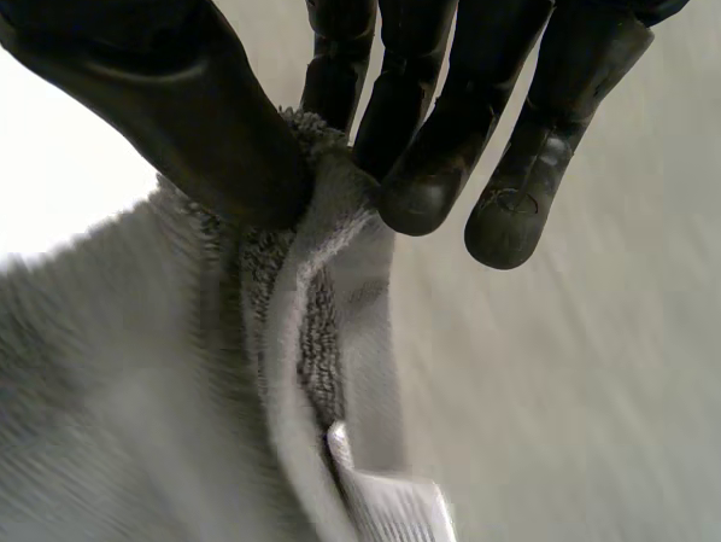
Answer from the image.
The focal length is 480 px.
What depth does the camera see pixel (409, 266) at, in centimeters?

The camera is 60 cm from pixel (409, 266).

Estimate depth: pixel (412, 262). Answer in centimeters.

60 cm.

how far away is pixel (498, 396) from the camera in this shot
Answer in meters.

Roughly 0.59 m.

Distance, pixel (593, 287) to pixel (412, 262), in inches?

approx 8 in

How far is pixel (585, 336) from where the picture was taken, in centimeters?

Roughly 56 cm.

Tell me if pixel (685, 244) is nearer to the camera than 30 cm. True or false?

false

